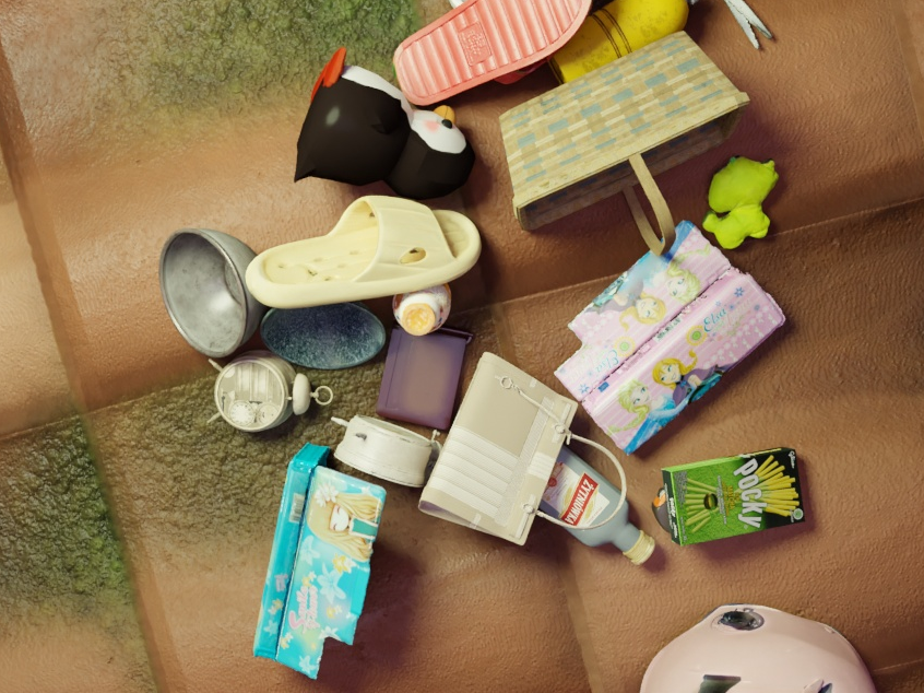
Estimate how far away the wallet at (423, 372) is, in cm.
113.7
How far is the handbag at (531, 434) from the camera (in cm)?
107.0
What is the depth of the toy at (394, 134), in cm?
106.5
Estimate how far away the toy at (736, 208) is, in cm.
108.9
